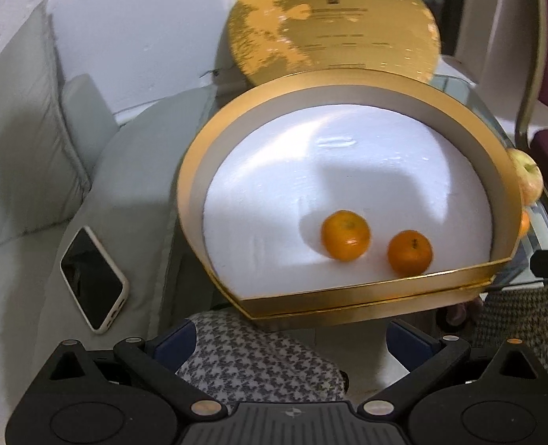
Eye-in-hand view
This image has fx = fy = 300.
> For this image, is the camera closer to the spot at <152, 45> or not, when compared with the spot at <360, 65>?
No
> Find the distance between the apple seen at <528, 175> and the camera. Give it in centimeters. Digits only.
24.1
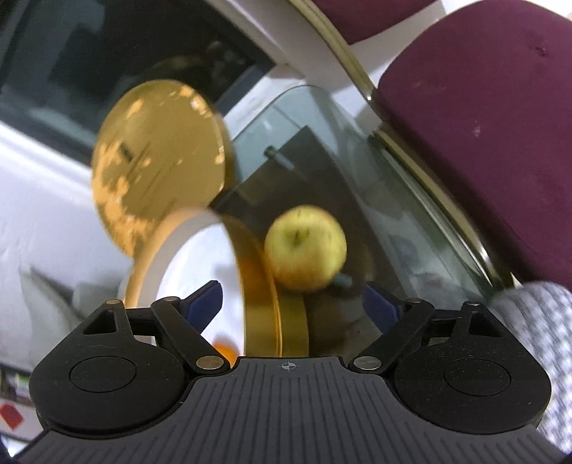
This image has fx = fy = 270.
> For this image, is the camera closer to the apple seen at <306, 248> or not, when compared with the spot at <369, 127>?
Yes
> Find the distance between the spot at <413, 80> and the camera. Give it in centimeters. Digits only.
28.1
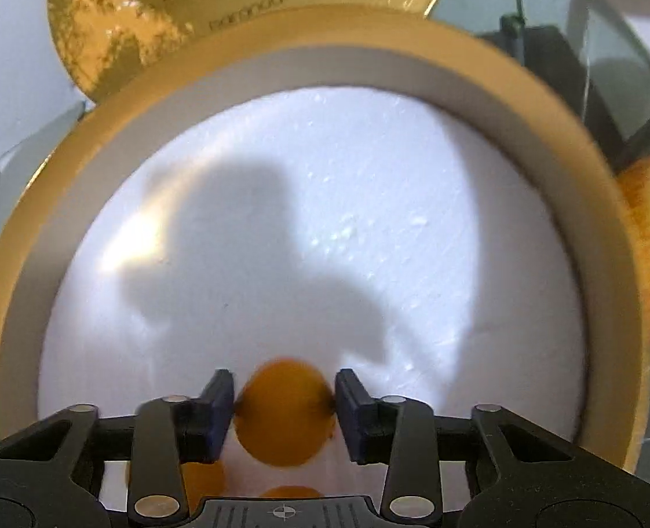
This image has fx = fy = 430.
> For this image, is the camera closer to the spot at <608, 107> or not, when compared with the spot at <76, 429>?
No
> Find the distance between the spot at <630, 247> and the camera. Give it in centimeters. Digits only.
11.6
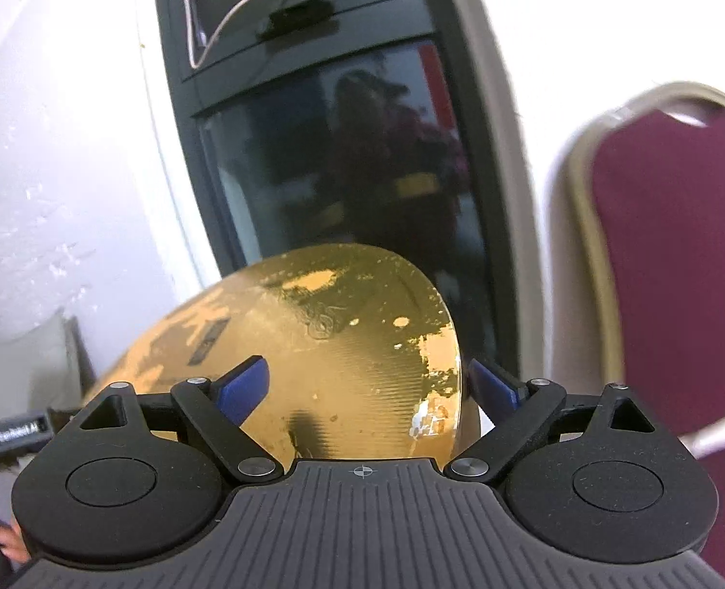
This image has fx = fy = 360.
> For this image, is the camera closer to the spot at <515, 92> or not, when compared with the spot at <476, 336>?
Yes
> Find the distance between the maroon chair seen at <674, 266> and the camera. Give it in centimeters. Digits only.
27.2
